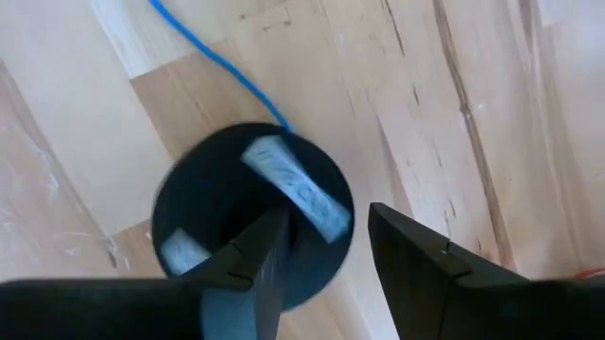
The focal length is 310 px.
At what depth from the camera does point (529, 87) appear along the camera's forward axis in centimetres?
13.1

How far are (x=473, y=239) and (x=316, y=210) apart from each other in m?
0.083

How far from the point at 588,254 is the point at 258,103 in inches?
7.10

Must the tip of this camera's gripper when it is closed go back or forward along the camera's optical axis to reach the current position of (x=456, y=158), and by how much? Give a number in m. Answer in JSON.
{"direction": "forward", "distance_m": 0.023}

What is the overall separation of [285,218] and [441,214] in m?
0.082

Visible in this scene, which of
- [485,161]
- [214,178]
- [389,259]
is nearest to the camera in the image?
[389,259]

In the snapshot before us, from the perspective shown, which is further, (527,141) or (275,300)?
(527,141)

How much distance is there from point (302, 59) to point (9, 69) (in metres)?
0.099

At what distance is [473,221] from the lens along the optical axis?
139 mm

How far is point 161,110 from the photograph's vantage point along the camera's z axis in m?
0.110

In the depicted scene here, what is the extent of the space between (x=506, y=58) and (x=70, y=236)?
18.8 centimetres

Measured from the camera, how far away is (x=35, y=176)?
0.108m

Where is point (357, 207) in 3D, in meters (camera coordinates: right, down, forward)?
(0.024, 0.017, 0.129)

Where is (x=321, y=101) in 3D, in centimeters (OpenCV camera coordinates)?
(0.8, -2.5, 11.8)

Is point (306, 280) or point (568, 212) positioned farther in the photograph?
point (568, 212)

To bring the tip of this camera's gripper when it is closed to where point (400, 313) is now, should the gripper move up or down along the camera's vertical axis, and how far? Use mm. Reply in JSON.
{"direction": "down", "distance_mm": 21}

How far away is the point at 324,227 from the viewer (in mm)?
111

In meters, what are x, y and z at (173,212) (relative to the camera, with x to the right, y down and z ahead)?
(-0.046, 0.016, 0.109)

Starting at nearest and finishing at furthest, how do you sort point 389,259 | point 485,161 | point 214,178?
point 389,259, point 214,178, point 485,161

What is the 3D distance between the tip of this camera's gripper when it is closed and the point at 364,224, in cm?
2.8

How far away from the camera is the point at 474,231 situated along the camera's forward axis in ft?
0.460

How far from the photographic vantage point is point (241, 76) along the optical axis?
0.112m

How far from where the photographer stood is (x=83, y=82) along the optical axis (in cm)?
10.5

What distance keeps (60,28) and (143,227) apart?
74 millimetres

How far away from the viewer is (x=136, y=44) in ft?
0.346

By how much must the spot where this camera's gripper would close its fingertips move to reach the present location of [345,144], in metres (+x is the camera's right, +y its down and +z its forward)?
(0.007, -0.027, 0.014)

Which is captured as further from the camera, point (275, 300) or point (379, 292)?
point (379, 292)
